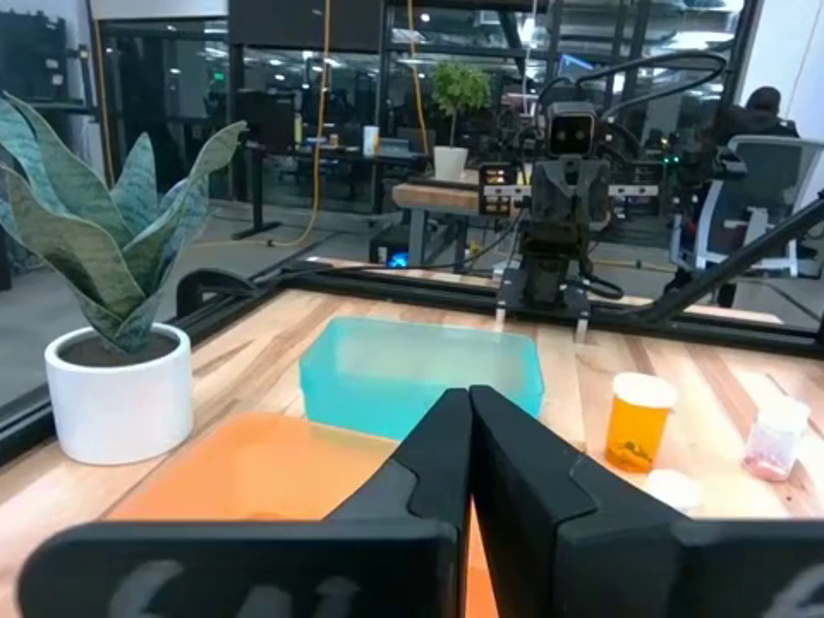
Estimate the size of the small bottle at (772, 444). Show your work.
True size ≈ 6.5 cm
Edge pixels: (762, 477), (788, 399)
Apparent size = sqrt((788 - 762)^2 + (477 - 399)^2) = 82 px
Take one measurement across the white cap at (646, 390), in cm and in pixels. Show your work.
True size ≈ 4.7 cm
Edge pixels: (612, 384), (676, 397)
Apparent size = sqrt((676 - 612)^2 + (397 - 384)^2) = 65 px
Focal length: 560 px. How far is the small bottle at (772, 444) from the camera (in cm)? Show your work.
Depth = focal length * true size / apparent size = 560 * 6.5 / 82 = 44.4 cm
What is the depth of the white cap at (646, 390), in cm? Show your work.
Depth = focal length * true size / apparent size = 560 * 4.7 / 65 = 40.5 cm
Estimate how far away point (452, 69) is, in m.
2.056
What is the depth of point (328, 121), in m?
4.400
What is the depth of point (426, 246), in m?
2.287
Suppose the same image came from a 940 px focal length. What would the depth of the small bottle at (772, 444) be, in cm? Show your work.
Depth = focal length * true size / apparent size = 940 * 6.5 / 82 = 74.5 cm
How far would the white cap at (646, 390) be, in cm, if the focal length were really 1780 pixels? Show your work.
Depth = focal length * true size / apparent size = 1780 * 4.7 / 65 = 128.7 cm
